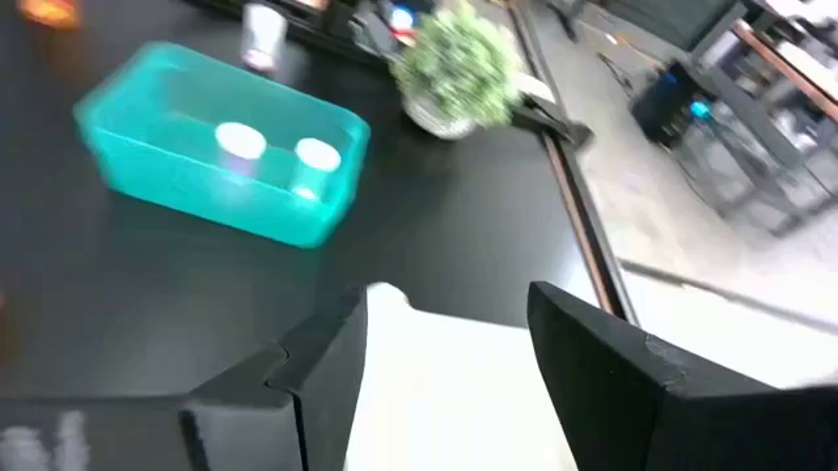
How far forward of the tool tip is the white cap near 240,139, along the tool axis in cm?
Approximately 23.2 centimetres.

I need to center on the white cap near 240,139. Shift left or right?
The white cap near 240,139? left.

